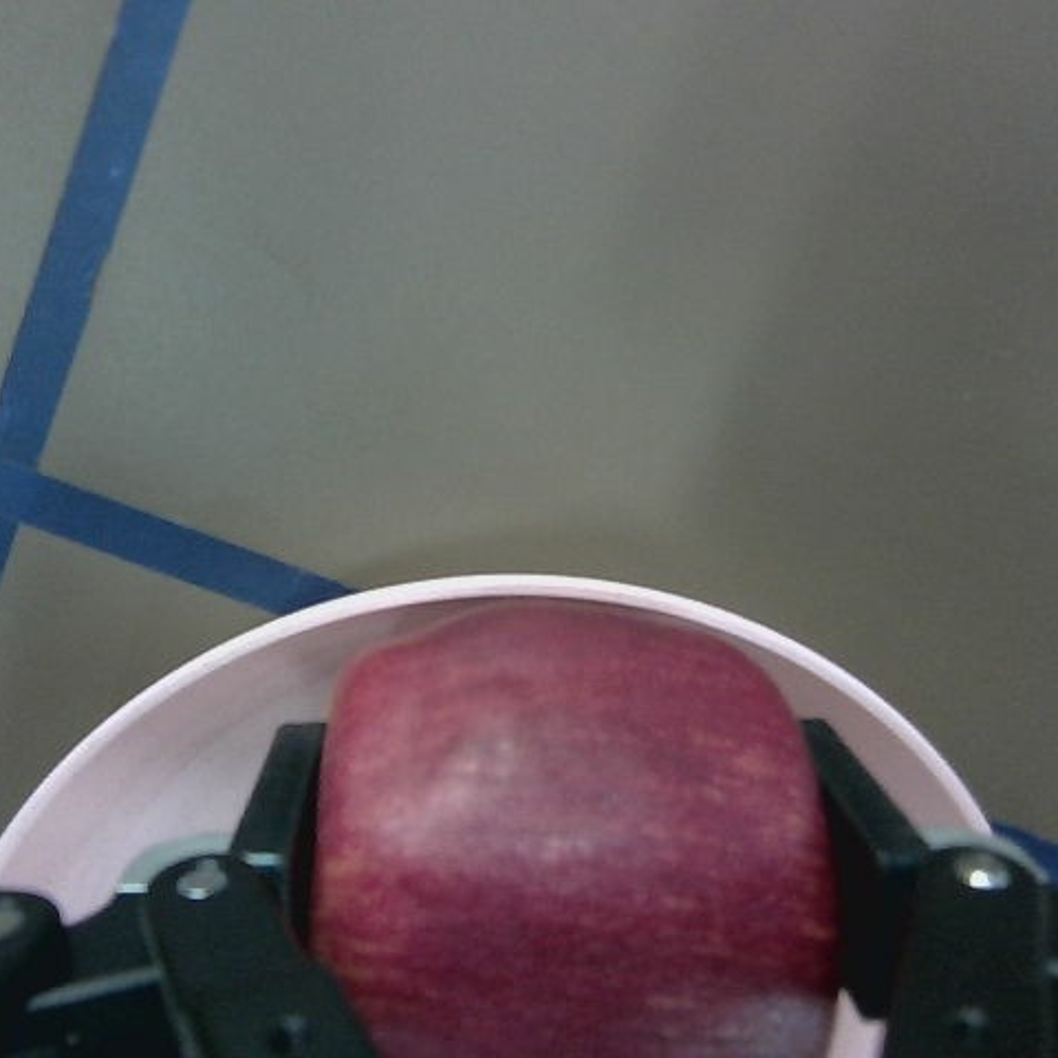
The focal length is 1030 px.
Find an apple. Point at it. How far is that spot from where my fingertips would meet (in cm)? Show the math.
Where the fingertips would meet: pixel (552, 775), depth ~ 15.9 cm
Apple: pixel (576, 865), depth ~ 10.7 cm
Forward = object depth - fingertip depth = 10.7 - 15.9 = -5.2 cm
Right of the fingertips ~ -0.1 cm
Down from the fingertips ~ -0.3 cm
Straight-line distance = sqrt(forward**2 + right**2 + down**2) = sqrt((-5.2)**2 + (-0.1)**2 + (-0.3)**2) = 5.2 cm
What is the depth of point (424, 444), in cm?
17.1
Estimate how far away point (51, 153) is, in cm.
15.7
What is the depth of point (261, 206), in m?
0.161
